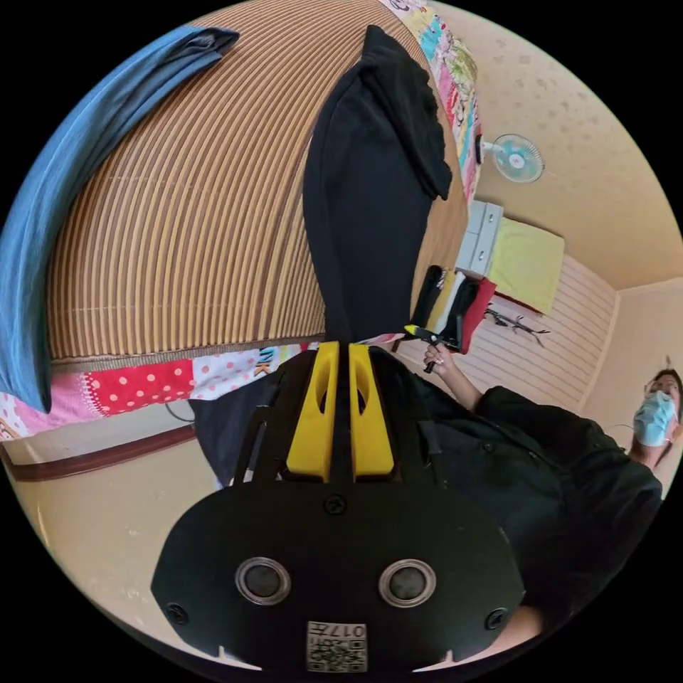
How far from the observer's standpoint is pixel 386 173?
29.8cm

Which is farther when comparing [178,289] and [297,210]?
[297,210]

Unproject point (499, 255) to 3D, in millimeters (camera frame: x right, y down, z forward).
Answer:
(2001, -1208, 1978)

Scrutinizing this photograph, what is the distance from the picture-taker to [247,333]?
0.247 metres

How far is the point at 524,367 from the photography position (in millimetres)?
2284

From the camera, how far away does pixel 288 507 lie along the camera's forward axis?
45 millimetres

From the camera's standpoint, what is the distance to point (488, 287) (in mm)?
719

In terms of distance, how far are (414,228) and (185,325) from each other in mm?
568

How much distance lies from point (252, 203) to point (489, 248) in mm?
2742

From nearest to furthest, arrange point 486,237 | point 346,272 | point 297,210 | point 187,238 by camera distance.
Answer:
point 187,238 → point 297,210 → point 346,272 → point 486,237

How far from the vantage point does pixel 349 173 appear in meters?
0.243

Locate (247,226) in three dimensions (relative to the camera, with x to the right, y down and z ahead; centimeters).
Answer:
(-11.1, -13.8, 18.6)

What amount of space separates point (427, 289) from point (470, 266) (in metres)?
1.774

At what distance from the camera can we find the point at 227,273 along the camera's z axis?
7.57 inches

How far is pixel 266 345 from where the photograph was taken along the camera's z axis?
274mm

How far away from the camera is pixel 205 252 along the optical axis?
6.36 inches

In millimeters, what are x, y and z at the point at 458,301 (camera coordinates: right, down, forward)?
(538, -227, 853)

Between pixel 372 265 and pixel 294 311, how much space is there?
21.0 centimetres

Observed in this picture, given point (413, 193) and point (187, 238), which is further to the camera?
point (413, 193)

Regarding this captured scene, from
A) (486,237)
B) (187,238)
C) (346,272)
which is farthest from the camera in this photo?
(486,237)

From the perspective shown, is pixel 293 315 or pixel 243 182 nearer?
pixel 243 182

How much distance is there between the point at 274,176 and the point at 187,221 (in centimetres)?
11.4

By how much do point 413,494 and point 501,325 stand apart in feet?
10.463
